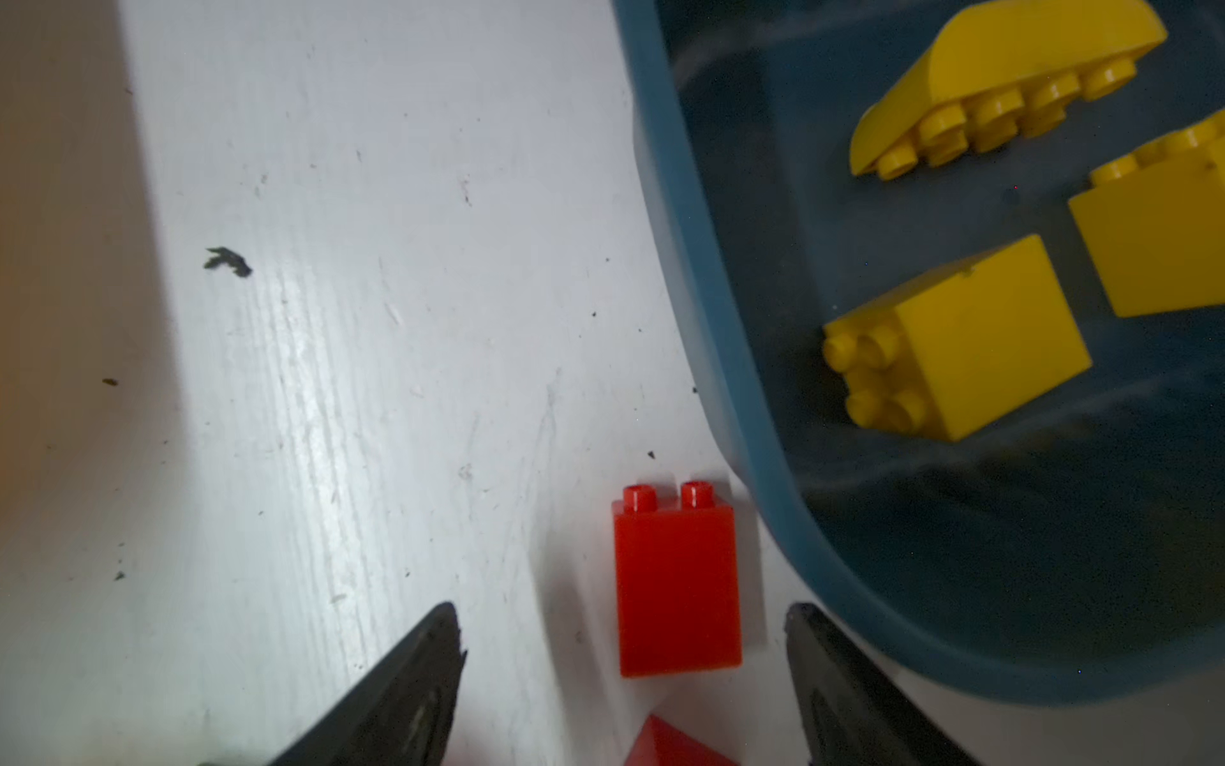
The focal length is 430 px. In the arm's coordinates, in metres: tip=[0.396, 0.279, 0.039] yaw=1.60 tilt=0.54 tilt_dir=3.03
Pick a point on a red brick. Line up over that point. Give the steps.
Red brick: pixel (677, 582)
Going straight down, the gripper lands at: (608, 588)
Offset right in the picture ~ 0.018 m
Offset up in the picture ~ 0.001 m
Picture right, in the arm's axes = (cos(yaw), sin(yaw)) = (cos(1.60), sin(1.60)) = (-0.029, 1.000)
Picture up, in the arm's axes = (-sin(yaw), cos(yaw)) = (-1.000, -0.029)
Move = offset right * picture right + offset up * picture up = 0.018 * (-0.029, 1.000) + 0.001 * (-1.000, -0.029) = (-0.002, 0.018) m
Goal = tip + move = (0.396, 0.279) + (-0.002, 0.018) = (0.394, 0.297) m
Distance to move = sqrt((-0.002)**2 + 0.018**2) = 0.018 m
Lined up to begin with (within 0.02 m)? 0.018 < 0.02, so yes
